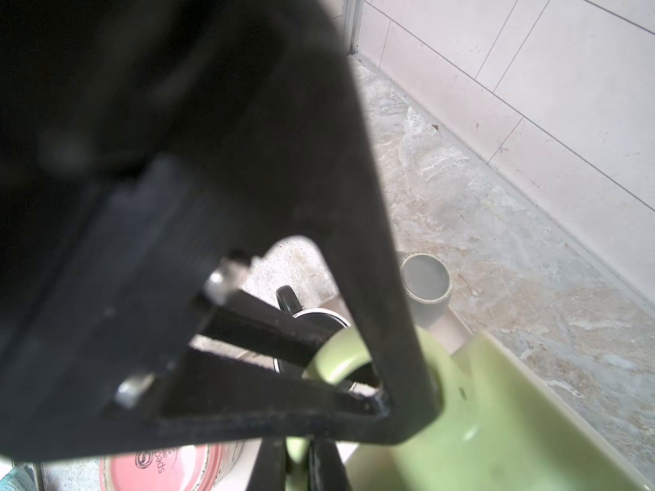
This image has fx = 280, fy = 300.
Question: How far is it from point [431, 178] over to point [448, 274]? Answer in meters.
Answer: It comes to 0.248 meters.

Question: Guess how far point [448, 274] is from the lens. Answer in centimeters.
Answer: Depth: 28.2 centimeters.

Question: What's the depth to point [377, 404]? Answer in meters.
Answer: Roughly 0.064 meters from the viewpoint.

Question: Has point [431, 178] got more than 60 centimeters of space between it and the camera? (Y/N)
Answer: N

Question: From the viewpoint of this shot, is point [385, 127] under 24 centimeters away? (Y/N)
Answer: N

